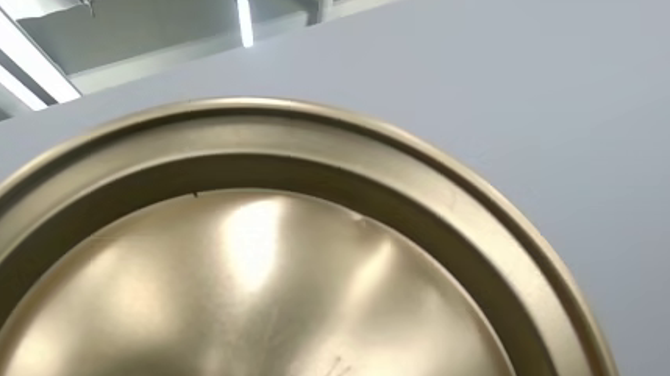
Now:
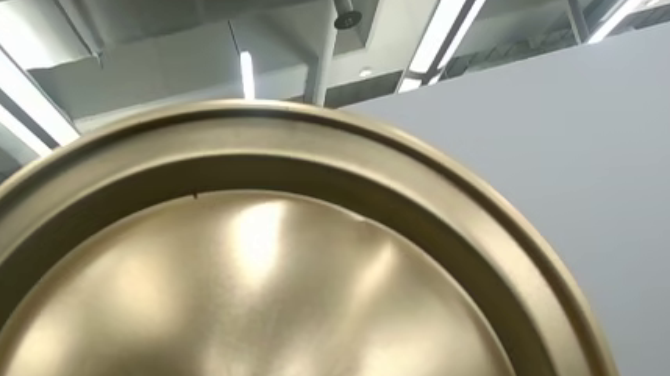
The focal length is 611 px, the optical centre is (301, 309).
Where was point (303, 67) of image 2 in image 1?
[303, 15]
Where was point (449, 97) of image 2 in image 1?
[457, 1]
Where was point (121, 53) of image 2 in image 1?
[113, 1]
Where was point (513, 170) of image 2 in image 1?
[527, 80]
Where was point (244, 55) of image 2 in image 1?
[241, 0]
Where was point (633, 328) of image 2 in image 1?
[655, 247]
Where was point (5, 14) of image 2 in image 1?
out of view
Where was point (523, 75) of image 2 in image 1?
out of view
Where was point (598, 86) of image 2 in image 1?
out of view
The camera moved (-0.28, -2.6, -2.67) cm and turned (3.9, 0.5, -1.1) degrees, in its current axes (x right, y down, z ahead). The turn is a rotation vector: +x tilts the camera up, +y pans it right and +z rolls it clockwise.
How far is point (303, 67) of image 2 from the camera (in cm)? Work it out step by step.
Match in image 1: (303, 15)
Lens distortion: small
Corrected for the turn = (303, 15) rotated by (-3.9, -0.5, 1.1) degrees = (303, 65)
Parallax in y = 65 - 67 = -2 px, too small to triangulate
Depth ~ 365.6 cm
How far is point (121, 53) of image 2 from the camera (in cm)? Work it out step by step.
Match in image 1: (113, 1)
Lens distortion: small
Corrected for the turn = (113, 1) rotated by (-3.9, -0.5, 1.1) degrees = (119, 47)
Parallax in y = 47 - 53 = -6 px, too small to triangulate
Depth ~ 296.1 cm
